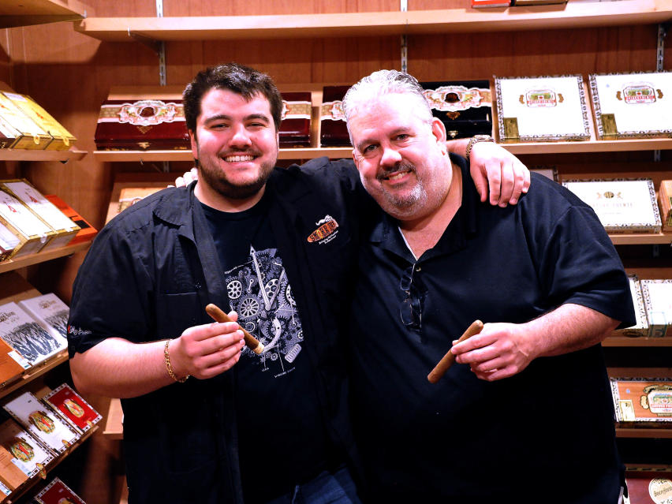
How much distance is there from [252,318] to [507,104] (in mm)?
1891

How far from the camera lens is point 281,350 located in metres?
1.63

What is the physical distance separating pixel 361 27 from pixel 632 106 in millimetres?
1364

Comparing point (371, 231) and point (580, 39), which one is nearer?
point (371, 231)

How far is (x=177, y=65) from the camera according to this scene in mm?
3182

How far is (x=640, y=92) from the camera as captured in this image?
280 cm

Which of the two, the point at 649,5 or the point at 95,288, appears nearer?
the point at 95,288

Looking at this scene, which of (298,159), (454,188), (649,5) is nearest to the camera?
(454,188)

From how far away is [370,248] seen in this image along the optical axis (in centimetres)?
179

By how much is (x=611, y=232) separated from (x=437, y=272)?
1.49 m

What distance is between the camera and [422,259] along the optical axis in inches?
64.1

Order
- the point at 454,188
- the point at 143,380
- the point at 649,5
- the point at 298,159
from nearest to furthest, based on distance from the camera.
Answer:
the point at 143,380 → the point at 454,188 → the point at 649,5 → the point at 298,159

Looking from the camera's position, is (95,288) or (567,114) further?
(567,114)

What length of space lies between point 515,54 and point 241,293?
2.21 meters

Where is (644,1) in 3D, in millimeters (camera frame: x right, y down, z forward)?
(1408, -1146, 2617)

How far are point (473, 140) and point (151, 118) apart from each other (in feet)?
5.72

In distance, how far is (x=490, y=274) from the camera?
1570 millimetres

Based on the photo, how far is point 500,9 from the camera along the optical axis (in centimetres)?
266

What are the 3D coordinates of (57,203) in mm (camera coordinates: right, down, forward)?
(-1429, -247, 2930)

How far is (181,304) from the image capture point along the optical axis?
1.57 metres

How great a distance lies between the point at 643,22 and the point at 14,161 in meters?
3.38

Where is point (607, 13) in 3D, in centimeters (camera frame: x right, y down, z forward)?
(125, -110, 263)

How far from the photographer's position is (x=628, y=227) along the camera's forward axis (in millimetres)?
2691
